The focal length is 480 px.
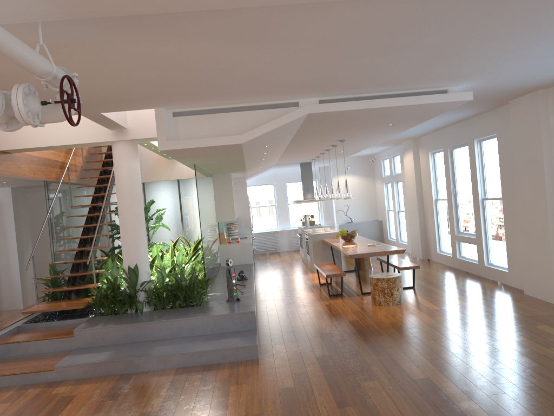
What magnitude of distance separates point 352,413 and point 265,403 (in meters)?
0.73

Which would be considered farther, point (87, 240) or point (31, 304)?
point (31, 304)

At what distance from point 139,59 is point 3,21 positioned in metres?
1.10

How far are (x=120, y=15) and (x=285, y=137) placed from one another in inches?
159

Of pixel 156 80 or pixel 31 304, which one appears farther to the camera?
pixel 31 304

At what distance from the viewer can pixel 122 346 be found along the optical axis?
543cm

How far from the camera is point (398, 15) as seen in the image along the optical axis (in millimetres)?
2963

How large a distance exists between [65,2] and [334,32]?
1.68 metres

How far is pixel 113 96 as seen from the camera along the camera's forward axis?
435cm

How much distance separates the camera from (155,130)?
613cm

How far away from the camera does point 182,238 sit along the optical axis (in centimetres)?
1051

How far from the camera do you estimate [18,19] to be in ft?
7.62

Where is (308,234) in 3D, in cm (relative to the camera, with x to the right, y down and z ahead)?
(70, 59, 1085)

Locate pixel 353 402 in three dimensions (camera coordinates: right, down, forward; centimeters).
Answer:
(60, 153, 377)

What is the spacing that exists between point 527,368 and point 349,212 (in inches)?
416

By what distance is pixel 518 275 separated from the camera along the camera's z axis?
710cm

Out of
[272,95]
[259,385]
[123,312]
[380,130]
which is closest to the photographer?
[259,385]

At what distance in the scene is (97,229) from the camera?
679 centimetres

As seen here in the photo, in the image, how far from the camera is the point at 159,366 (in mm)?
4970

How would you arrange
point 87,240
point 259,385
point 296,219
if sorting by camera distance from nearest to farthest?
point 259,385
point 87,240
point 296,219

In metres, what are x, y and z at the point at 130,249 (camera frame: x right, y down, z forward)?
(-1.88, 0.53, 6.15)

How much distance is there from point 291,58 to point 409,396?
9.17 ft

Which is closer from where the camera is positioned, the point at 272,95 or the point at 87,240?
the point at 272,95
